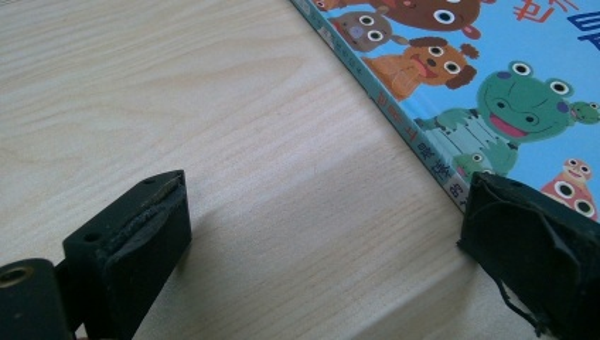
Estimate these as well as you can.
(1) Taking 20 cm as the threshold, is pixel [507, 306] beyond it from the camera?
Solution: No.
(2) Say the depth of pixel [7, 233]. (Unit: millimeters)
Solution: 101 mm.
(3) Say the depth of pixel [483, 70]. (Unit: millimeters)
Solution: 111 mm.
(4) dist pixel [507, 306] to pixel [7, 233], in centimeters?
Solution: 16.0 cm.
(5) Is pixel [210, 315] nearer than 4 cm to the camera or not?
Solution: No.
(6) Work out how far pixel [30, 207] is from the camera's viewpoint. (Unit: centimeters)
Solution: 10.5 cm.
